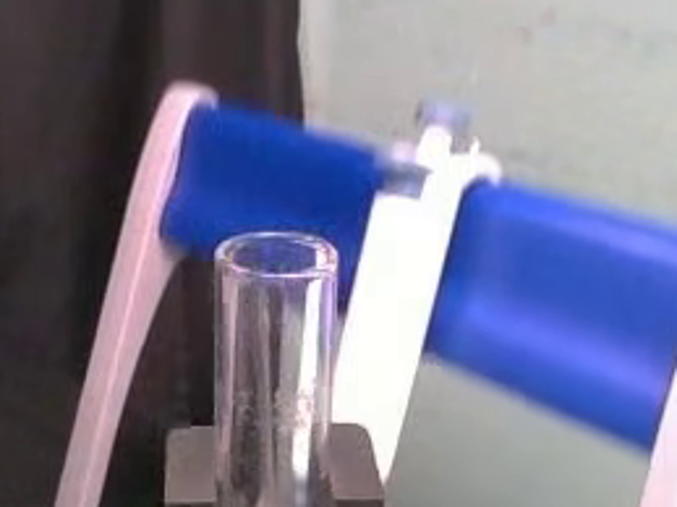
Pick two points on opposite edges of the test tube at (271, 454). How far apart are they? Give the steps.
Real span: about 1.5 cm
Opposite edges: (215, 454), (325, 454)
Span in pixels = 325 - 215 = 110 px
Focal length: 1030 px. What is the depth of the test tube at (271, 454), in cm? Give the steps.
Depth = focal length * real span / span in pixels = 1030 * 1.5 / 110 = 14.0 cm
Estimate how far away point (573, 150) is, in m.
0.765
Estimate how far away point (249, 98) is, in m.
0.916
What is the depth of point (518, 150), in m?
0.799
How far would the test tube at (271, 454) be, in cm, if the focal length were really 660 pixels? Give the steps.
Depth = focal length * real span / span in pixels = 660 * 1.5 / 110 = 9.0 cm
